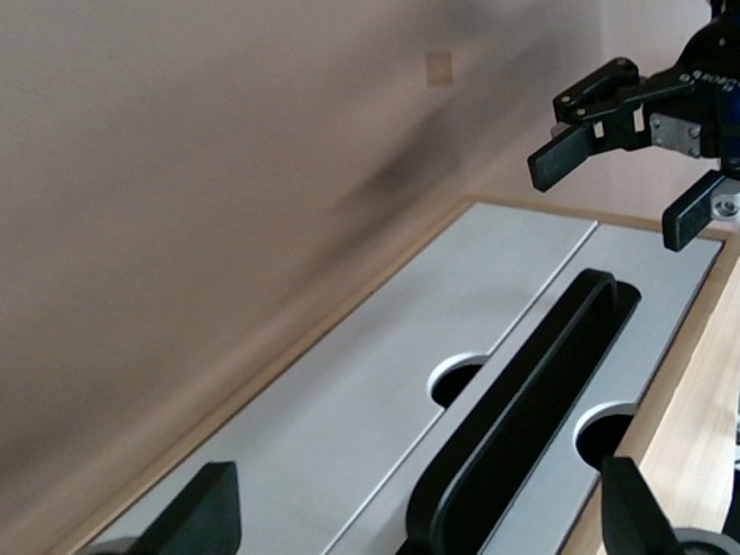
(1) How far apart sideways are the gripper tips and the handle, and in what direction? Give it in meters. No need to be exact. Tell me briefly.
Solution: Approximately 0.04m right.
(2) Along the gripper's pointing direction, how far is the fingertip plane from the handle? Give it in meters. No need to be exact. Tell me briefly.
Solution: Estimated 0.09m.
